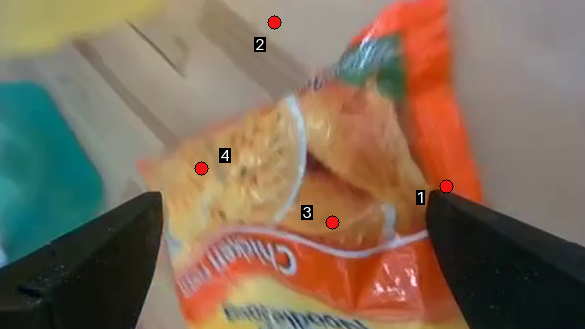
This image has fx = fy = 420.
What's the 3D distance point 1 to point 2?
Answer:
It comes to 3.3 in.
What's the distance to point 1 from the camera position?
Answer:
Close to 4.4 in.
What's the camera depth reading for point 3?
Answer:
4.5 in.
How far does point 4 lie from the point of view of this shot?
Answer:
Depth: 5.6 in.
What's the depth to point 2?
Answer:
Depth: 5.9 in.
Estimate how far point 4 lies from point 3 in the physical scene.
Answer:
The distance is about 2.0 in.
